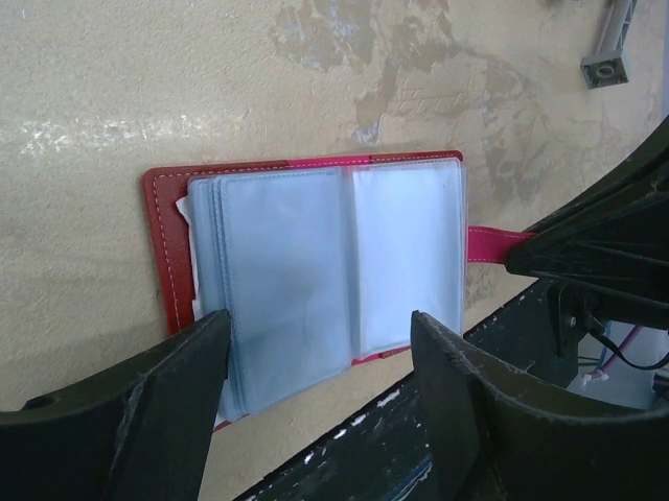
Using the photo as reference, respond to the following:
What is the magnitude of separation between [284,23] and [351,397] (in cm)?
17.9

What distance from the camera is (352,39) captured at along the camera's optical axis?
0.190 m

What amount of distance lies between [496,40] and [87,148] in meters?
0.255

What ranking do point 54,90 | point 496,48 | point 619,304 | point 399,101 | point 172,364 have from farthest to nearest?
point 619,304, point 496,48, point 399,101, point 54,90, point 172,364

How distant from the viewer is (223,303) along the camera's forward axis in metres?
0.149

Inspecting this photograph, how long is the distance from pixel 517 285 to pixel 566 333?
0.091 meters

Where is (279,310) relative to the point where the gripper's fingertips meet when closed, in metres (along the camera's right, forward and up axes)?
(-0.016, 0.015, 0.002)

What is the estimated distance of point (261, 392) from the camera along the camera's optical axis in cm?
16.1

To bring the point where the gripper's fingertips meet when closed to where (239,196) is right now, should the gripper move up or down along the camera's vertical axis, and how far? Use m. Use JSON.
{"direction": "up", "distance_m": 0.045}

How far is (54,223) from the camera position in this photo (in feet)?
0.402

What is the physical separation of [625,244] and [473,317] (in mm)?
113

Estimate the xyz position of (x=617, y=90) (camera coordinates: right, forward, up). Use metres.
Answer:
(0.290, 0.423, 0.172)

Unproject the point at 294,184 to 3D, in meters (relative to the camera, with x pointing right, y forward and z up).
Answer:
(-0.019, 0.162, 0.028)

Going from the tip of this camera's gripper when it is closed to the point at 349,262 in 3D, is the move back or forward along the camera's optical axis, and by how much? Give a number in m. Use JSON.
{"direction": "forward", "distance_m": 0.038}

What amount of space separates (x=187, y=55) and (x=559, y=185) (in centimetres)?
32.5

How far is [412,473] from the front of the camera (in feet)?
0.813

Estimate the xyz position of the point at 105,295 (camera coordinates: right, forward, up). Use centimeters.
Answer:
(-7.8, 13.3, -1.4)

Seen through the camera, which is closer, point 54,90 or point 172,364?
point 172,364

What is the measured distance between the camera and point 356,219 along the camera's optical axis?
0.611 feet

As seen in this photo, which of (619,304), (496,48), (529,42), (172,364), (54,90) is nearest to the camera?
(172,364)

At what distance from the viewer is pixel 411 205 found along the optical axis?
0.664 ft

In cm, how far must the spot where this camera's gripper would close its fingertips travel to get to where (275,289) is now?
2.4

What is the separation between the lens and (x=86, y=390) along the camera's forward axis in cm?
7.8

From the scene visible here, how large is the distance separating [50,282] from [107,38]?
0.256ft

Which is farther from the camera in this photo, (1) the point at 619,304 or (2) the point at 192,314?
(1) the point at 619,304

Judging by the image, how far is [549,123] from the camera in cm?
33.0

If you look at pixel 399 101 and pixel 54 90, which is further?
pixel 399 101
